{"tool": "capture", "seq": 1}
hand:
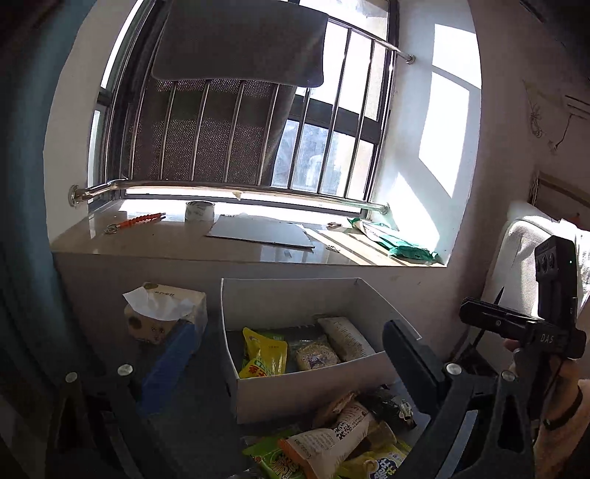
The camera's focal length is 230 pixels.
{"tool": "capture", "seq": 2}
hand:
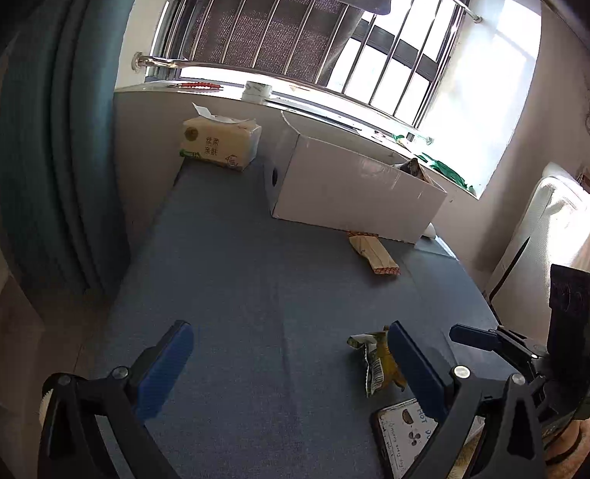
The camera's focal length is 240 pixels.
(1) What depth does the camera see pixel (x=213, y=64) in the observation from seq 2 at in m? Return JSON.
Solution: {"estimate_m": 0.693}
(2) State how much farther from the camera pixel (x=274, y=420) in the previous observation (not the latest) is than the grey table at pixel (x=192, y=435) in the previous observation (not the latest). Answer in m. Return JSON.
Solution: {"estimate_m": 0.054}
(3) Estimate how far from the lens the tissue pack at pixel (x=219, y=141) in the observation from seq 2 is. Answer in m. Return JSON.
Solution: {"estimate_m": 0.377}
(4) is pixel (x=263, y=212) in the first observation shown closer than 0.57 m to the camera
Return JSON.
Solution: {"estimate": false}
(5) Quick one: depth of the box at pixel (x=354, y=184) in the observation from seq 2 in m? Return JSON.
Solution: {"estimate_m": 0.305}
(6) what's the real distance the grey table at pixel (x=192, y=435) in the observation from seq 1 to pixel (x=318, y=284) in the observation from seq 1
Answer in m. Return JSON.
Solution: {"estimate_m": 0.348}
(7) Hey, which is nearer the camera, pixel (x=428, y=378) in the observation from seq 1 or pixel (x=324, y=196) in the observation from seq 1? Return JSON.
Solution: {"estimate": "pixel (x=428, y=378) in the observation from seq 1"}
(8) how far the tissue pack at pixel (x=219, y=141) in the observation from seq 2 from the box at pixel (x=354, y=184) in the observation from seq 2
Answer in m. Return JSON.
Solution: {"estimate_m": 0.245}
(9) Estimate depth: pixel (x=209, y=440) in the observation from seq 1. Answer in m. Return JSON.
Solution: {"estimate_m": 0.208}
